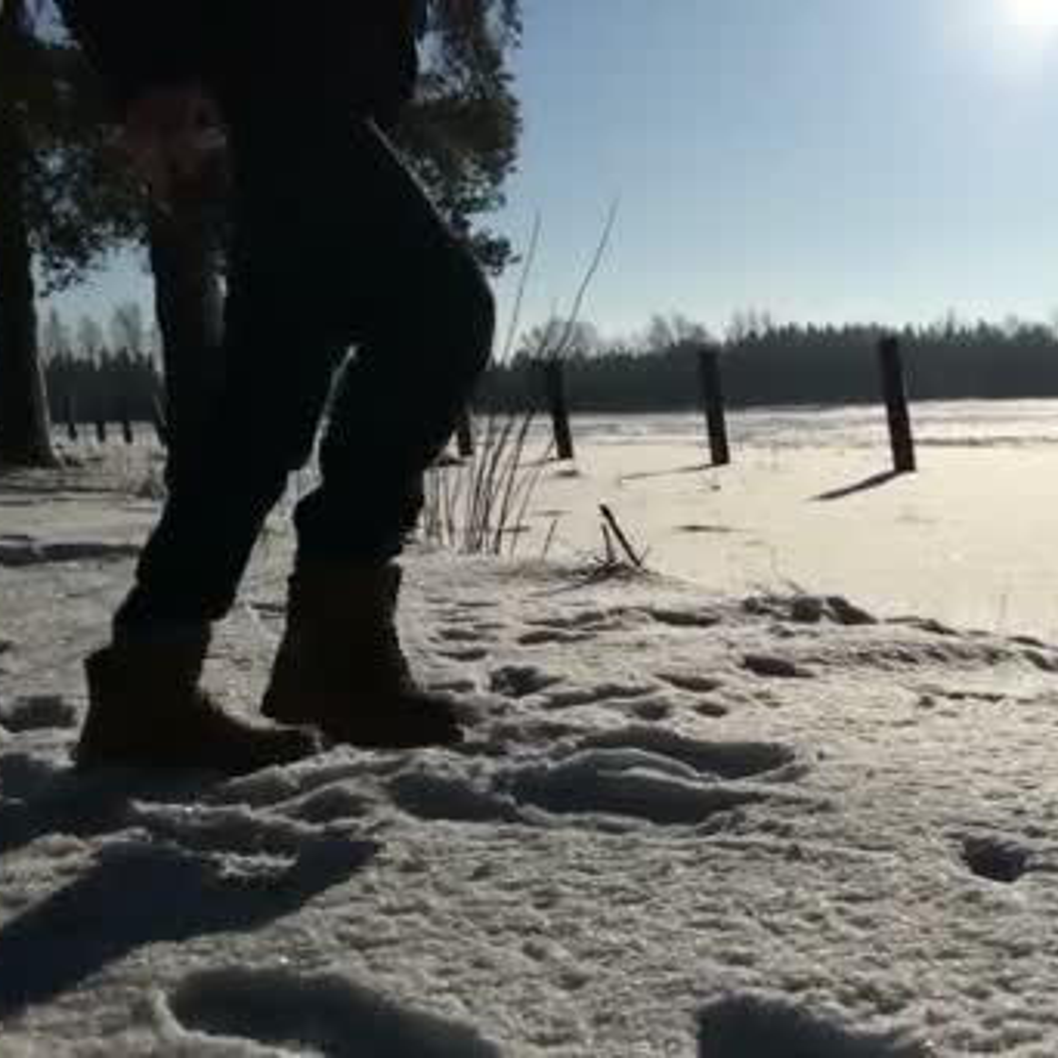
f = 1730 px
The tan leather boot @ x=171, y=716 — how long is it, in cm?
approx. 28.4 cm
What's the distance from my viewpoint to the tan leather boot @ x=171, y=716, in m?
approx. 2.089 m
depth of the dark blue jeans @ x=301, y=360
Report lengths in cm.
approx. 210.6 cm
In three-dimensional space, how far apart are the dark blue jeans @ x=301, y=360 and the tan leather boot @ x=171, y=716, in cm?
approx. 45.8 cm
